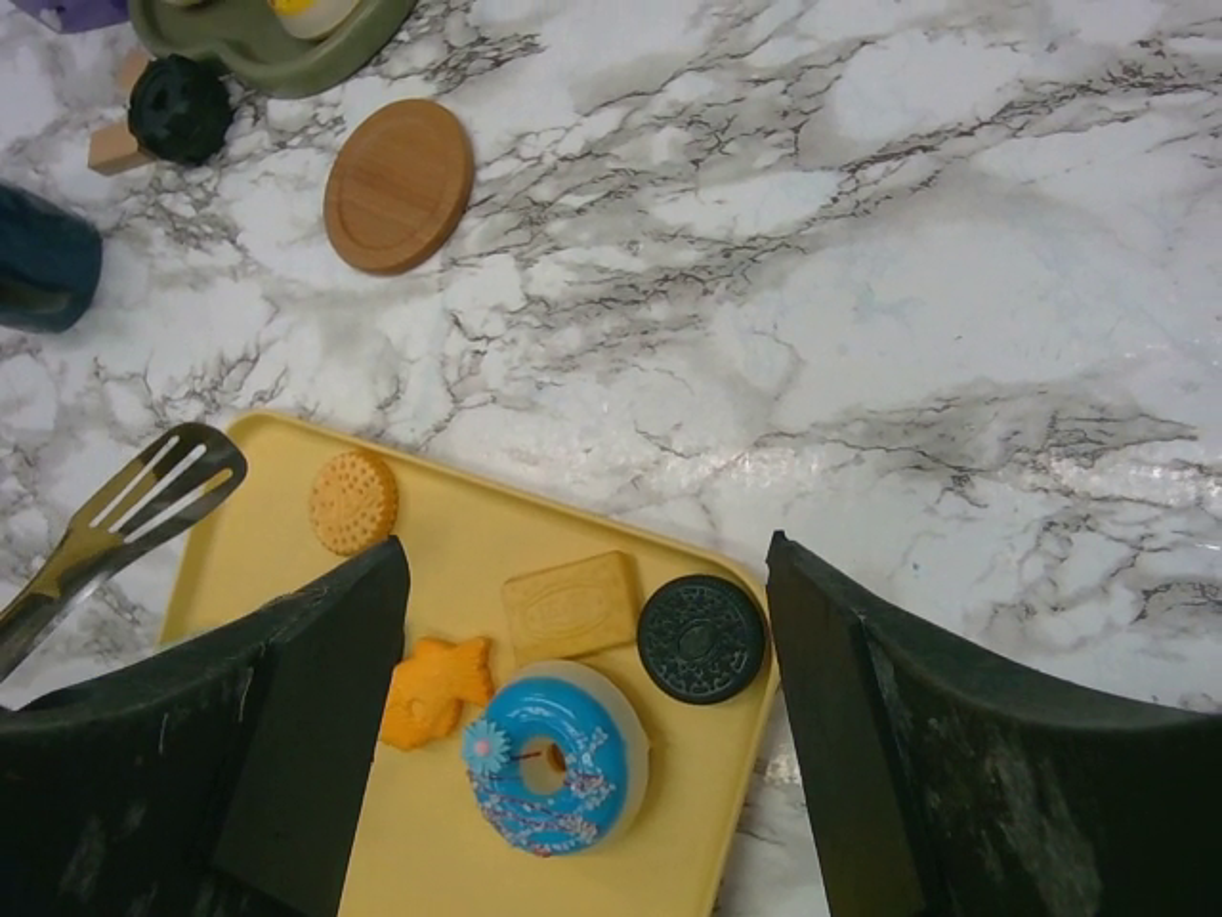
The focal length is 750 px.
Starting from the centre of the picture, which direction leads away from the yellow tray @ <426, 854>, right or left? right
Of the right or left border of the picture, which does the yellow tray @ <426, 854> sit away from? right
